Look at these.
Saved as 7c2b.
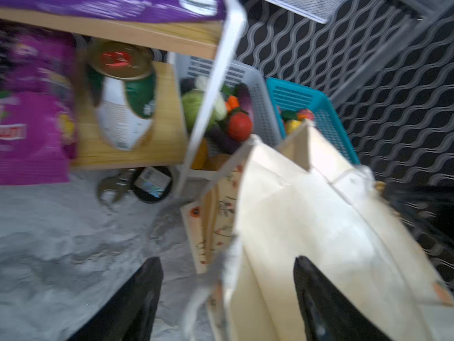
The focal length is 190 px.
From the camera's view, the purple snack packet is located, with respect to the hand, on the left.
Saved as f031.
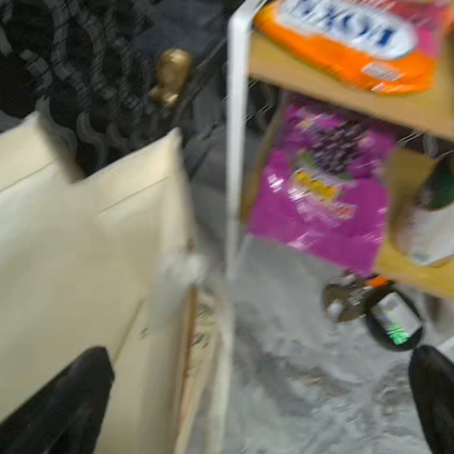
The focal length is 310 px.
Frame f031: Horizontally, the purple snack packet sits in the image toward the right.
